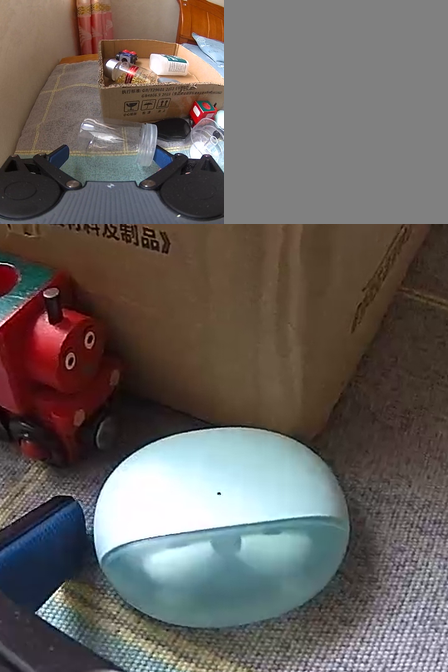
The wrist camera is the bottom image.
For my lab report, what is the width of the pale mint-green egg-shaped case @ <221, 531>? About 5.2 cm.
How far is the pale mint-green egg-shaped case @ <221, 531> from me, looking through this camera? About 11.3 cm.
